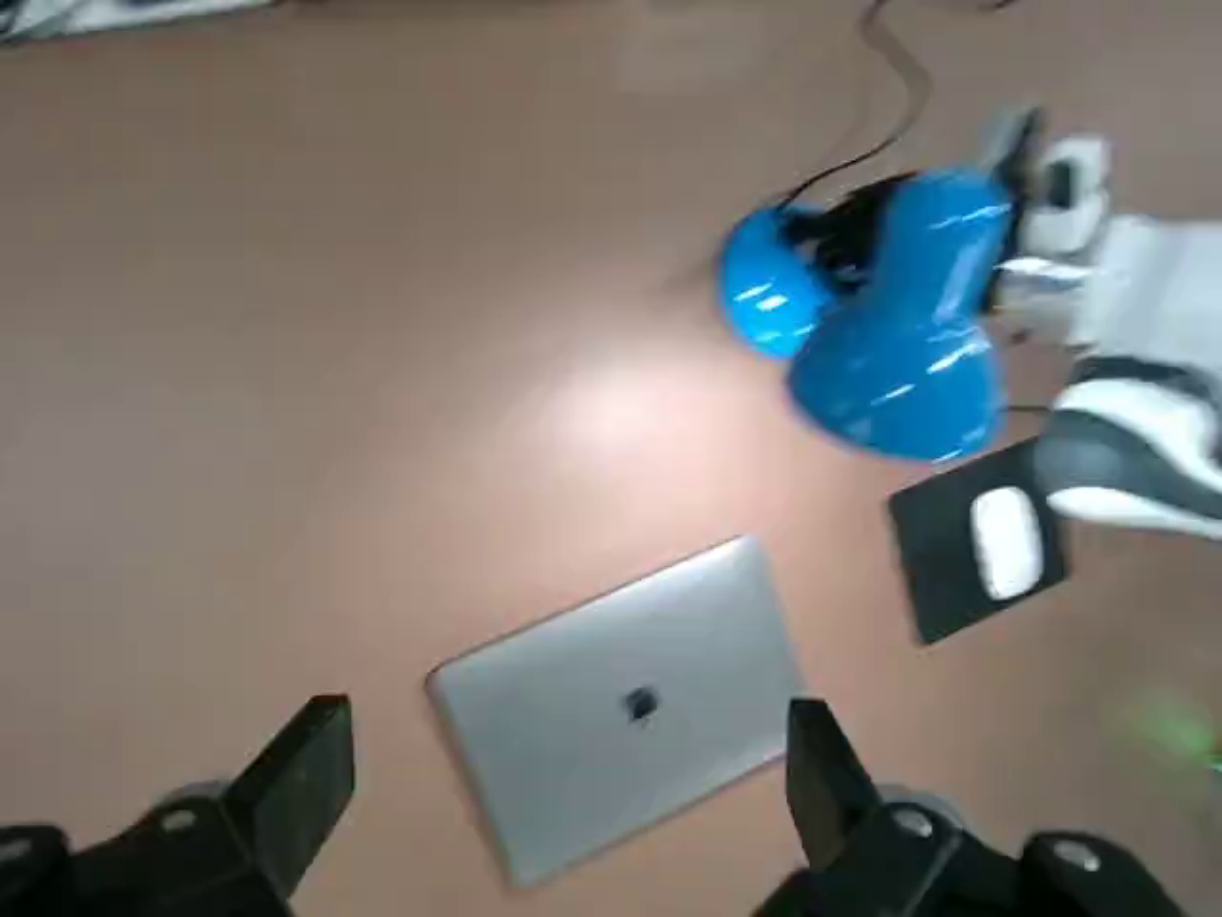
Treated as a south-up map, would the laptop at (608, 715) lie to the north of the lampshade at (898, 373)? yes
From the camera's view, the space between the lampshade and the laptop lies on which side of the laptop, left or right? right
If the mouse were set centered on the laptop, would some of the laptop still show around it when seen from above? yes
Tapping the lampshade on its left side as the camera sees it: will that move the lampshade away from the laptop? yes
Of the lampshade and the mouse, is the mouse the one that isn't nearer the camera? yes
With a single light equally far from each, which of the laptop or the mouse would shade a tinier patch of the surface behind it? the mouse
